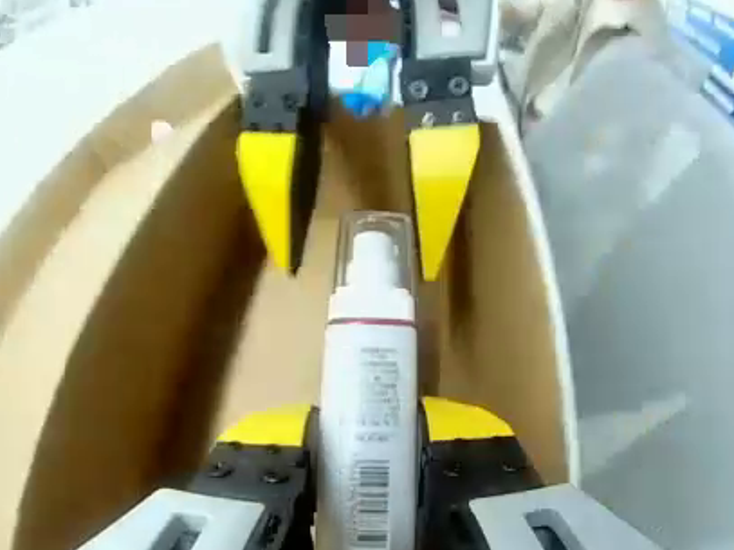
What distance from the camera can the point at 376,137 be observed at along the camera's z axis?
21.3cm

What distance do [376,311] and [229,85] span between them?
168mm

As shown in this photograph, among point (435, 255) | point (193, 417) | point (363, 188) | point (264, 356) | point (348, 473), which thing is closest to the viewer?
point (348, 473)

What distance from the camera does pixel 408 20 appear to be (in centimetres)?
10.1

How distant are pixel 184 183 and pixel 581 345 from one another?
25.5 centimetres

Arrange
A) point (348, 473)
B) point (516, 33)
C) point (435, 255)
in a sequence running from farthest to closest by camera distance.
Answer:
point (516, 33)
point (435, 255)
point (348, 473)

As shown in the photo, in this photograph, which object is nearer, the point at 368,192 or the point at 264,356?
the point at 264,356

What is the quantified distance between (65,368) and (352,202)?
20.1cm

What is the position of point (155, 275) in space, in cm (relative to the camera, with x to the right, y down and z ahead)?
(-8.8, 0.2, 14.1)

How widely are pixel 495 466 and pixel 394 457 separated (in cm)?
3.1

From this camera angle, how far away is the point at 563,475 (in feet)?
0.300

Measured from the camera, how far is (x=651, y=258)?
0.668 feet

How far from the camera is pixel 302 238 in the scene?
0.418 ft

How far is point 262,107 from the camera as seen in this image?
0.110m

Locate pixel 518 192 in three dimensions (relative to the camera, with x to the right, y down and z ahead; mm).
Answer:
(70, -37, 163)

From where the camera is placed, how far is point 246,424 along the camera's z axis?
92 mm

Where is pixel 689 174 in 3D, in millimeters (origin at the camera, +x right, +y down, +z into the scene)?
(230, -64, 190)

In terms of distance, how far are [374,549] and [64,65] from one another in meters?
0.721

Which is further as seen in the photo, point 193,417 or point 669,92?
point 669,92

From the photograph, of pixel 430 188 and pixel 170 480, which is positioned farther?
pixel 170 480

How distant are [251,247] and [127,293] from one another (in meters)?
0.116

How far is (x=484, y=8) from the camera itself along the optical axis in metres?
0.091

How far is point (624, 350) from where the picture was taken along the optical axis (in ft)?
0.647
